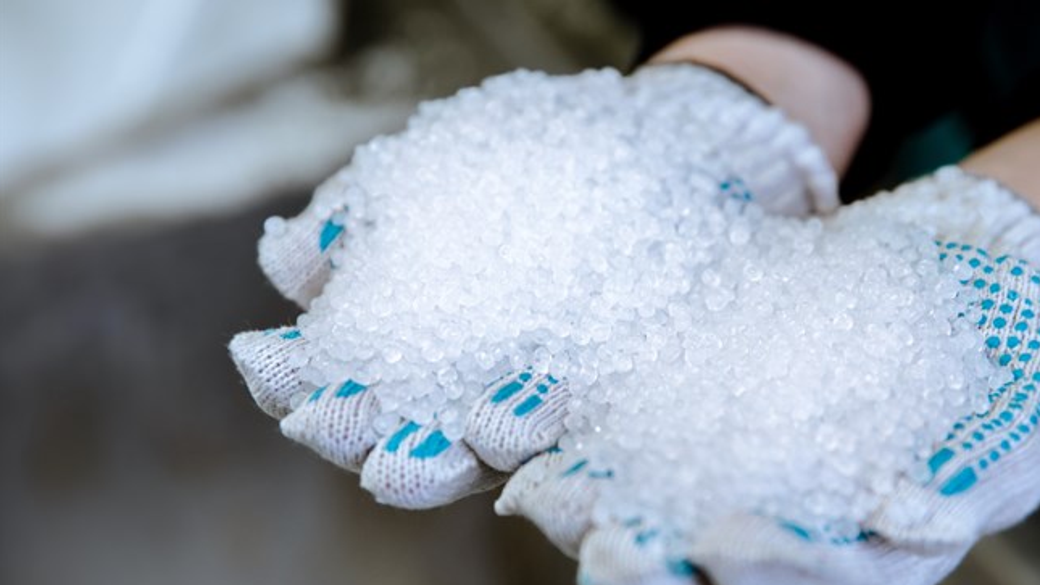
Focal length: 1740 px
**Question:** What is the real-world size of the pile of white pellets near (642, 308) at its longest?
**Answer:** 17.5 centimeters

